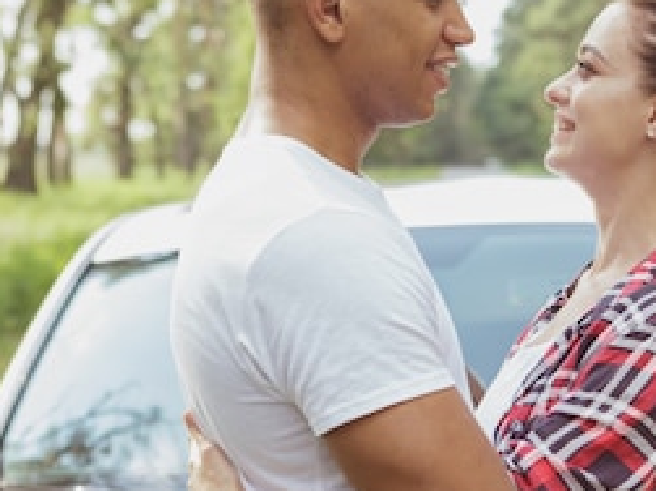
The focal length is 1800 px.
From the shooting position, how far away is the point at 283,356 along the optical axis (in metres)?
1.61

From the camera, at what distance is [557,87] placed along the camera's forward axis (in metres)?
2.05

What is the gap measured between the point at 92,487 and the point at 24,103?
42944 mm

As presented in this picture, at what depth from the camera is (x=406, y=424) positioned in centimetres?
157

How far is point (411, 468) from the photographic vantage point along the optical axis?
62.3 inches

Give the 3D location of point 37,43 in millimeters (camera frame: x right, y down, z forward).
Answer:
(-7182, -5005, 45724)

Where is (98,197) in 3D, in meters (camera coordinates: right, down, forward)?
(-5.70, -1.18, 45.38)

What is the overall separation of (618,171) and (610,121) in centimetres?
5

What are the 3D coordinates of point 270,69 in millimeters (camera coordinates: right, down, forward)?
(-55, -171, 1773)

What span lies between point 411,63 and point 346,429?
0.38 metres

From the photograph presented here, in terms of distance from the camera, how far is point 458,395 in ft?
5.22

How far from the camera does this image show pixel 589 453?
5.50ft

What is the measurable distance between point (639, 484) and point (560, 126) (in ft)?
1.67

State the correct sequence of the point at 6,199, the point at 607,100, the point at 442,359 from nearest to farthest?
1. the point at 442,359
2. the point at 607,100
3. the point at 6,199

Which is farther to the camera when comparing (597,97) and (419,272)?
(597,97)

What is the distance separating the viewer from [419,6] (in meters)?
1.73

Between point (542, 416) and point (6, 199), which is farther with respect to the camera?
point (6, 199)

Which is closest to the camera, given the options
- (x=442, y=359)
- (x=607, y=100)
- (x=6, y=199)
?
(x=442, y=359)

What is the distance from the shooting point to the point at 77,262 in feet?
14.8

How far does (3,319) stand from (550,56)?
6631cm

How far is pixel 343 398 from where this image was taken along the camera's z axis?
5.15ft

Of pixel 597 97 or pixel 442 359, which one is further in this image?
pixel 597 97

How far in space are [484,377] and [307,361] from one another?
2201 millimetres
